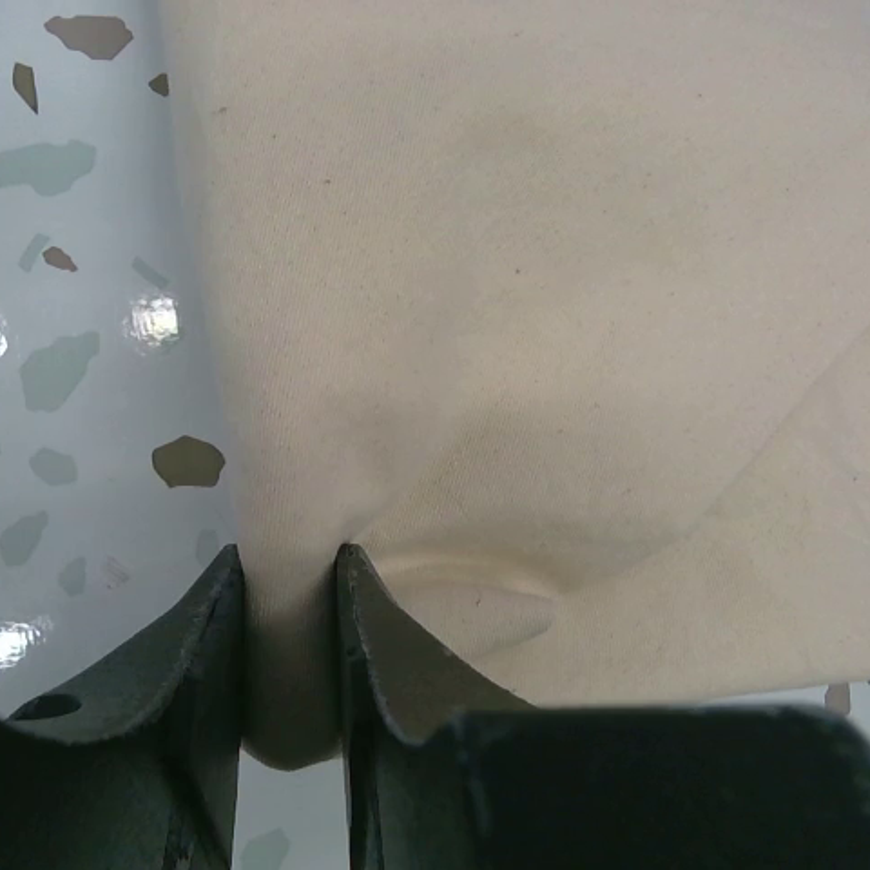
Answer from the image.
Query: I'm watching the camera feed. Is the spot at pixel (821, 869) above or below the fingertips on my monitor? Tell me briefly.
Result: In the photo, the spot at pixel (821, 869) is below the fingertips.
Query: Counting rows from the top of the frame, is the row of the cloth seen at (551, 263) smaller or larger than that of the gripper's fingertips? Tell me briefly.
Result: The row number is smaller for the cloth seen at (551, 263).
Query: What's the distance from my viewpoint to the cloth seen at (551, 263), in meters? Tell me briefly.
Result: The cloth seen at (551, 263) appears at a camera distance of 0.175 metres.
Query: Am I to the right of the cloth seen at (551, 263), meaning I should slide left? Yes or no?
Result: no
